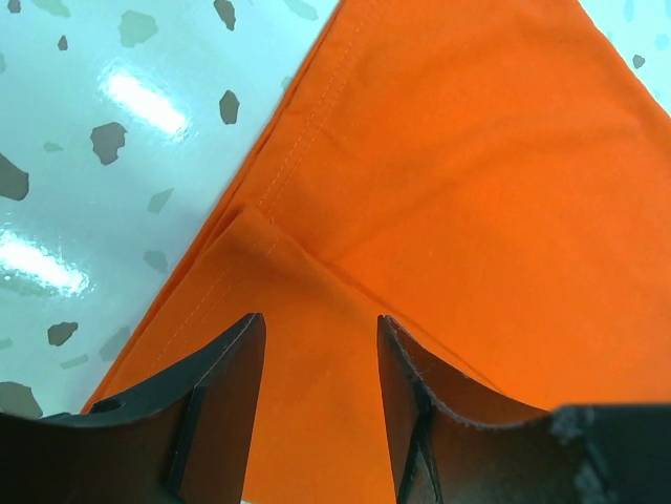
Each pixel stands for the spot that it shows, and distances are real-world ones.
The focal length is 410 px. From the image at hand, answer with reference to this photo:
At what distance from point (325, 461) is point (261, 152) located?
0.17m

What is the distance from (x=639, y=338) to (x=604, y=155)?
14.6 centimetres

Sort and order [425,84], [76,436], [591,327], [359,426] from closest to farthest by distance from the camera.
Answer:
1. [76,436]
2. [425,84]
3. [359,426]
4. [591,327]

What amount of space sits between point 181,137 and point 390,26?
110mm

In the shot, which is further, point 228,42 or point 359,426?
point 359,426

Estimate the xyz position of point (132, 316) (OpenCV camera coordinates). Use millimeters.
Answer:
(-91, 27, 177)

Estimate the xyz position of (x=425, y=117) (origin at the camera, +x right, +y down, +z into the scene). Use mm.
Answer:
(42, -70, 208)

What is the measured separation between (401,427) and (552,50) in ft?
0.76

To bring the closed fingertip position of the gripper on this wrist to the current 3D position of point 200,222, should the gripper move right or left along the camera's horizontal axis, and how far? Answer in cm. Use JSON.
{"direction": "left", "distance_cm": 5.4}

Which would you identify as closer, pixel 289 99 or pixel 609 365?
pixel 289 99

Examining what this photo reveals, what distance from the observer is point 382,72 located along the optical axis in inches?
7.70

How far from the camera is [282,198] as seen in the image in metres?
0.19

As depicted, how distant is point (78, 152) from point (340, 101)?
4.42 inches

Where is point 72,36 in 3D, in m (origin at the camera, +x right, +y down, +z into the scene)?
(-0.102, -0.082, 0.152)

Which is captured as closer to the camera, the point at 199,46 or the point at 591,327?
the point at 199,46

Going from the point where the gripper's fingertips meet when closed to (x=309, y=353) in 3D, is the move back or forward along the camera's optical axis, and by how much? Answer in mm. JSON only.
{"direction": "forward", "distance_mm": 60}

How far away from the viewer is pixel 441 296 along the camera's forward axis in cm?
23.2

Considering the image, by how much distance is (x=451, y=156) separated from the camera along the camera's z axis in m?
0.22

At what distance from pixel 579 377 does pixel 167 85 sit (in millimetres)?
310

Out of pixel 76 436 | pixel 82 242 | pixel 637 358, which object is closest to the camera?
pixel 76 436

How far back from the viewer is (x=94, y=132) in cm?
16.0

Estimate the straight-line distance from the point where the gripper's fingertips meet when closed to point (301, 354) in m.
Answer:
0.07

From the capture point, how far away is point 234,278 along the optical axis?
18.5 centimetres

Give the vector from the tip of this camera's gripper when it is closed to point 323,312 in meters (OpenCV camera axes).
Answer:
(-0.001, 0.004, 0.059)

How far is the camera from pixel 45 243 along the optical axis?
16.1 cm

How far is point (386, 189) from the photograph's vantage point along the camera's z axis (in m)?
0.21

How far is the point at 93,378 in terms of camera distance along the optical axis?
176mm
